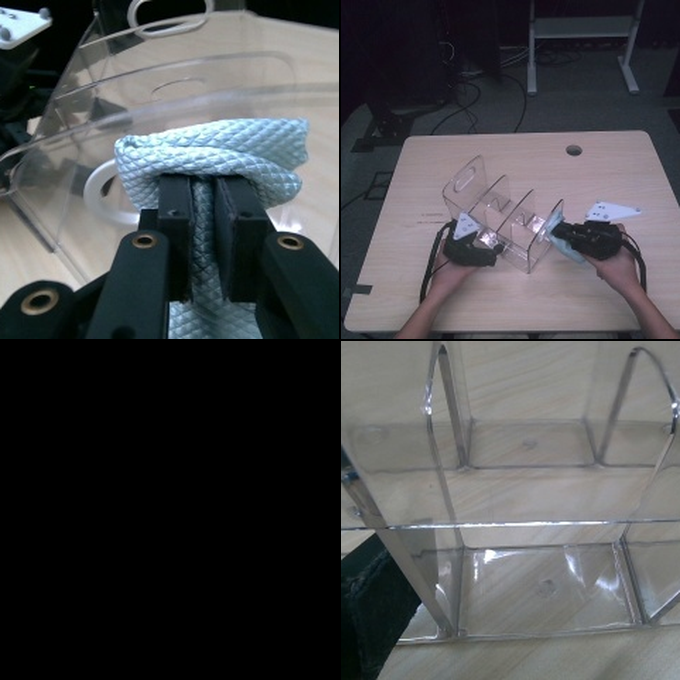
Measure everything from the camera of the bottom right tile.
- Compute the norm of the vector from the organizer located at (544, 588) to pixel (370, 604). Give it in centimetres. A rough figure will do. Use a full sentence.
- The organizer located at (544, 588) and pixel (370, 604) sit about 8 centimetres from each other.
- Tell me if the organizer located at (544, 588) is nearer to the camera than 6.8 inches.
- yes
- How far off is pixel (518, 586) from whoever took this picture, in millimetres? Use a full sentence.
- The camera sees pixel (518, 586) at a depth of 135 millimetres.
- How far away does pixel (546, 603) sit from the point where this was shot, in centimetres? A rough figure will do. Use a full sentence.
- The distance from the camera to pixel (546, 603) is 13 centimetres.
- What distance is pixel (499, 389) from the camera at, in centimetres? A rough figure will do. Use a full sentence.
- Pixel (499, 389) sits 25 centimetres from the camera.
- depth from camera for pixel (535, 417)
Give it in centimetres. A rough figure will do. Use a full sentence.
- Measured from the camera, pixel (535, 417) is 22 centimetres away.
